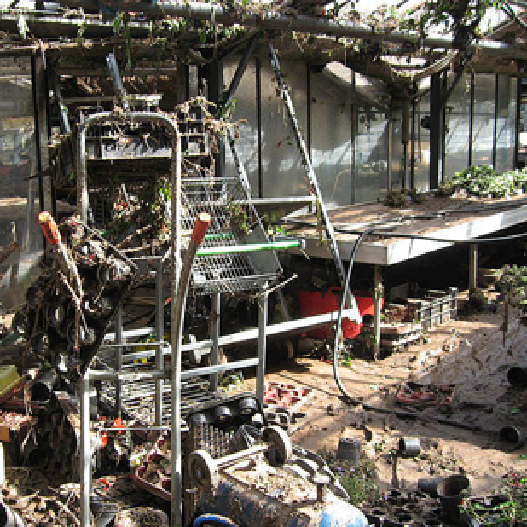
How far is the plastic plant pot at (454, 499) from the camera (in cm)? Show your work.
Edges: (461, 474), (446, 522)
Physical size ≈ 39.5 cm
Size in the image = √((461 − 446)² + (522 − 474)²) = 50 px
Focal length ≈ 690 px
Depth = focal length × physical size / size in the image = 690 × 39.5 / 50 = 545.1 cm
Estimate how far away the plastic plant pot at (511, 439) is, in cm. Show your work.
Edges: (498, 438), (525, 438)
Physical size ≈ 25.4 cm
Size in the image = 525 − 498 = 27 px
Depth = focal length × physical size / size in the image = 690 × 25.4 / 27 = 649.1 cm
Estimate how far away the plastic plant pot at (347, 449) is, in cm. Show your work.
Edges: (348, 438), (348, 463)
Physical size ≈ 23.0 cm
Size in the image = 463 − 438 = 25 px
Depth = focal length × physical size / size in the image = 690 × 23.0 / 25 = 634.8 cm
